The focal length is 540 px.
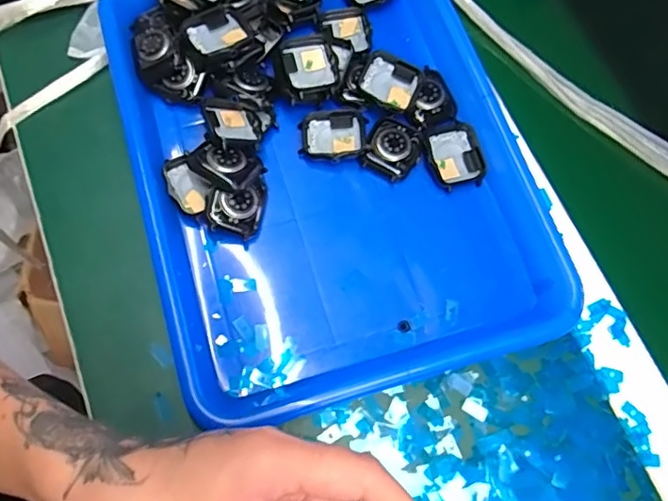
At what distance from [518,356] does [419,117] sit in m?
0.175

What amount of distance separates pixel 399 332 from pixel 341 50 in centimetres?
20.3

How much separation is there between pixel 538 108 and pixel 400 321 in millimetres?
316

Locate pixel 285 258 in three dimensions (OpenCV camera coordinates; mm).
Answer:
(-33, 5, 354)

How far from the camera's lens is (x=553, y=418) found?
0.342 m

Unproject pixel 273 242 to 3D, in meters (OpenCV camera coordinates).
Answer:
(-0.041, -0.005, 0.358)

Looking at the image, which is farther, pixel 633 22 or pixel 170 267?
pixel 633 22

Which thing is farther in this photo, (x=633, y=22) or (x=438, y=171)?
(x=633, y=22)

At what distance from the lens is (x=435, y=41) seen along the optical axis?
1.366 ft

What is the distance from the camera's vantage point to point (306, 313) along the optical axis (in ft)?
1.120

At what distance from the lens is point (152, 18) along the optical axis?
15.31 inches

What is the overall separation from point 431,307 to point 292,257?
9.5 centimetres

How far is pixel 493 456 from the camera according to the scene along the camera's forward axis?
12.97 inches

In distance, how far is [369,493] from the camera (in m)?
0.207

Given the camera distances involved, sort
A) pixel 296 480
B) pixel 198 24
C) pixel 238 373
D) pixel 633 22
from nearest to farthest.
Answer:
1. pixel 296 480
2. pixel 238 373
3. pixel 198 24
4. pixel 633 22

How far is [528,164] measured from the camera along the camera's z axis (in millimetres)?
398

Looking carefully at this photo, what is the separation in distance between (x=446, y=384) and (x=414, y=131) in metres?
0.173

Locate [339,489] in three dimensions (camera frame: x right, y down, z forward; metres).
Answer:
(0.002, 0.092, 0.207)

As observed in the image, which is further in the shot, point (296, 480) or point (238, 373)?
point (238, 373)

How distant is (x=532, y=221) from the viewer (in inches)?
14.68

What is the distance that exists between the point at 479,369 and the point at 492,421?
0.032 metres

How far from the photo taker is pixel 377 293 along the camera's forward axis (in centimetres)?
35.3

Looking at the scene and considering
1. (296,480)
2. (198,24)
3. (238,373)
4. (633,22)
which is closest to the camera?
(296,480)
